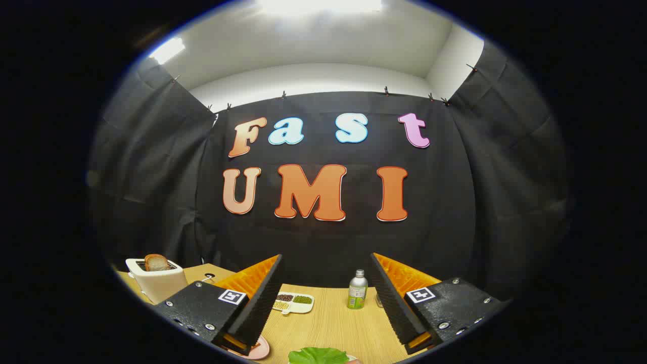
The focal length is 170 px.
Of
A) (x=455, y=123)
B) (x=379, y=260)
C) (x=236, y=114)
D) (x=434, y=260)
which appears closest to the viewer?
(x=379, y=260)

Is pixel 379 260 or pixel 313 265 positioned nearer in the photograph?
pixel 379 260

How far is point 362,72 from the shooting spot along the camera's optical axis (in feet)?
4.217

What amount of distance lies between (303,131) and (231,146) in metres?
0.568

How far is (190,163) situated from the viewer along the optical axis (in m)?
0.941

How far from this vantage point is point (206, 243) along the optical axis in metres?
0.895

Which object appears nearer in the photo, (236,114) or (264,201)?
(264,201)

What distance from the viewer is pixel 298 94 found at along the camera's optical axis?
1233 millimetres

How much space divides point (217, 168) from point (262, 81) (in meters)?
1.265

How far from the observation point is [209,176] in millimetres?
1006

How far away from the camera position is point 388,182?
804 mm

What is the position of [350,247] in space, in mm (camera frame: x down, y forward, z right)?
(325, 742, 108)

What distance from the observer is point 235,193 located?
933 millimetres

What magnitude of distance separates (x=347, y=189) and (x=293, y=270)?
21.85 inches

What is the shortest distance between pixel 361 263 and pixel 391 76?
74.44 inches

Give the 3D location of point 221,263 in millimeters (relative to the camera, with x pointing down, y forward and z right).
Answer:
(596, 867, -740)

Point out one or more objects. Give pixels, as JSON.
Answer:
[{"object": "ruffled green leafy greens", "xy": [318, 355]}, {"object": "white toaster", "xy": [157, 282]}, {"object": "brown bread slice", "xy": [156, 262]}]

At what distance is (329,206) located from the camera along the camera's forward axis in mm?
802
